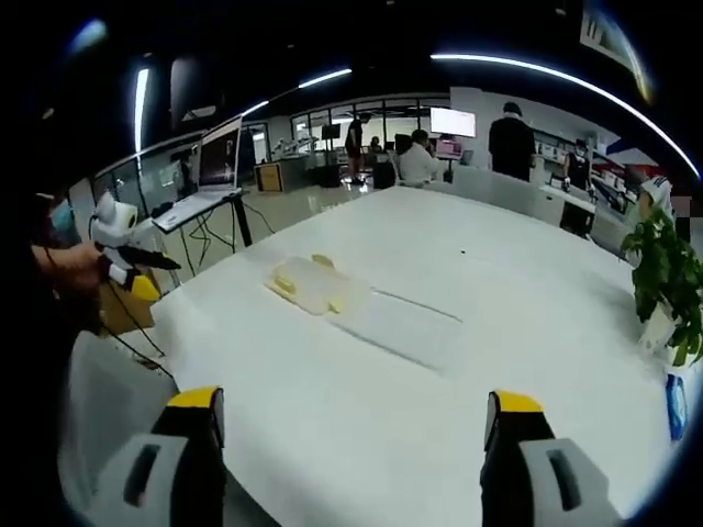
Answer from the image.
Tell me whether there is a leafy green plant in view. Yes, there is a leafy green plant on the right.
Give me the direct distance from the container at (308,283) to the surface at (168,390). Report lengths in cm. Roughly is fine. 31 centimeters
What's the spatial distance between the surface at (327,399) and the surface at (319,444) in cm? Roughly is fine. 6 centimeters
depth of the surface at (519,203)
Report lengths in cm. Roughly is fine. 82 centimeters
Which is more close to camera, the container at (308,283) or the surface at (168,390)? the surface at (168,390)
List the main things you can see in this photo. White table, clear plastic item, laptop, plant, people, gripper fingers
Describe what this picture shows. A wide-angle view of an office-like room shows a white table with a pale, see-through item with yellow parts on it, two yellow-tipped gripper fingers in front, a laptop on a stand to the left, and several people in the background.
